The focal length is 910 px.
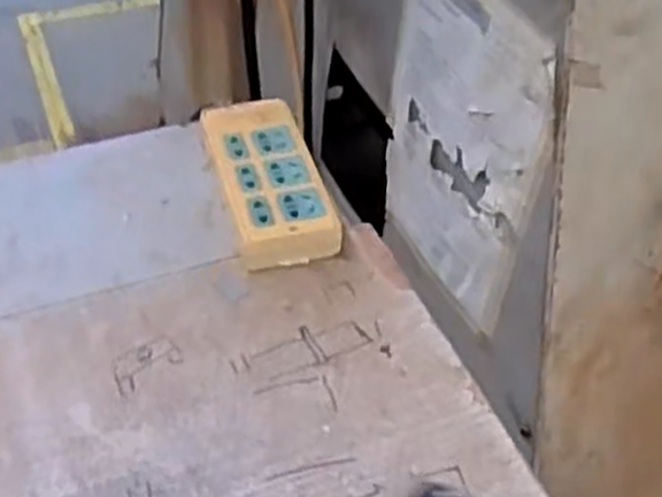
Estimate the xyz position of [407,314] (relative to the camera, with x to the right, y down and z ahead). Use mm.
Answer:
(57, 49, 677)

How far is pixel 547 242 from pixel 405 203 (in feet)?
0.737

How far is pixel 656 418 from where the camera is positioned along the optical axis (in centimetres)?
85.3

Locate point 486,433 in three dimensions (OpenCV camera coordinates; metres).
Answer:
(0.105, 0.124, 0.609)

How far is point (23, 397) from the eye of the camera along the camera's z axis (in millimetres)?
596

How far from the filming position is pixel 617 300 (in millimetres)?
755

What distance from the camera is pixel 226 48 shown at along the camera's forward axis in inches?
53.85

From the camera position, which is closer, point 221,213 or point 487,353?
point 221,213

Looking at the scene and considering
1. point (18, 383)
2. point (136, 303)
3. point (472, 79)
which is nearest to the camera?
point (18, 383)

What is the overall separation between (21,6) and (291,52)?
1.564m

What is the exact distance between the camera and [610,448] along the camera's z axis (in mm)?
843

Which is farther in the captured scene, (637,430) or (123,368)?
(637,430)

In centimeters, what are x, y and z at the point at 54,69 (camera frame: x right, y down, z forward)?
(-67.7, -43.8, 222.3)

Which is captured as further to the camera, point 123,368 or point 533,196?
point 533,196

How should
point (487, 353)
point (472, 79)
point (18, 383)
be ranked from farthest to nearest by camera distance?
1. point (487, 353)
2. point (472, 79)
3. point (18, 383)

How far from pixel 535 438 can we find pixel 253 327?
304 mm

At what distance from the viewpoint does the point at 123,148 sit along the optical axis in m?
0.781

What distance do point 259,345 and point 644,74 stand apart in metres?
0.340

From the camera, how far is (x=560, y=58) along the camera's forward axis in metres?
0.633

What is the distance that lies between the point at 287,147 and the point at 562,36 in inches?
9.35

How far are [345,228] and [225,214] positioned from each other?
97 mm

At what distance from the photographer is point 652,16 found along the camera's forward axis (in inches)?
25.44

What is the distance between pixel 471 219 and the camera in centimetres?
79.0
